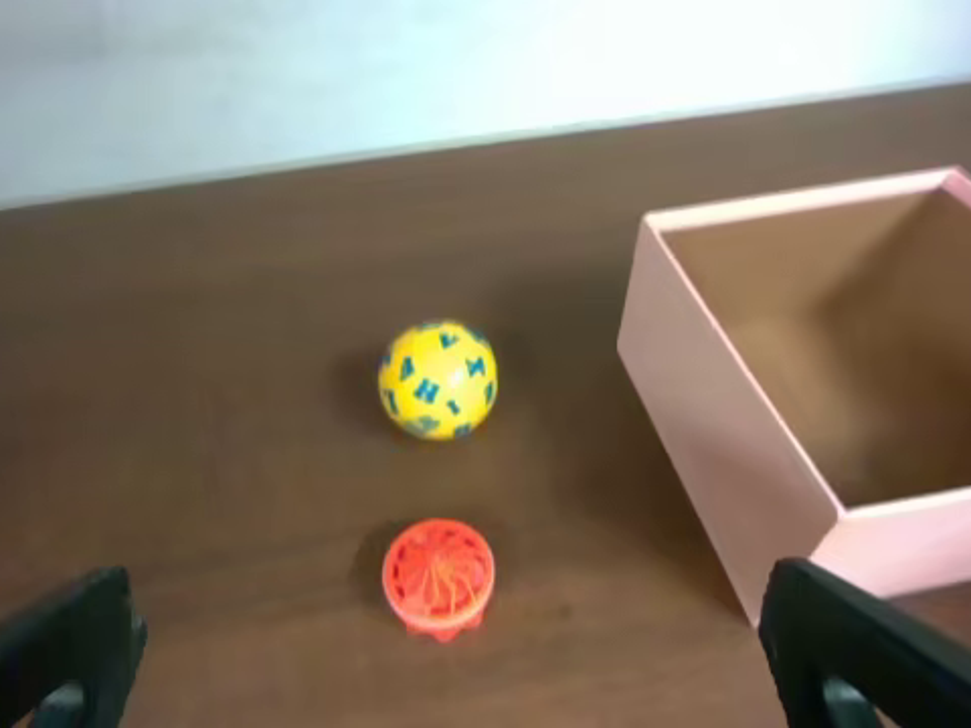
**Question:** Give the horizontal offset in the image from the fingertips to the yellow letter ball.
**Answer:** Left by 9 millimeters.

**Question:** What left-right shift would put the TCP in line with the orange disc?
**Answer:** Left by 8 millimeters.

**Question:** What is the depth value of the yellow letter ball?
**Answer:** 339 millimeters.

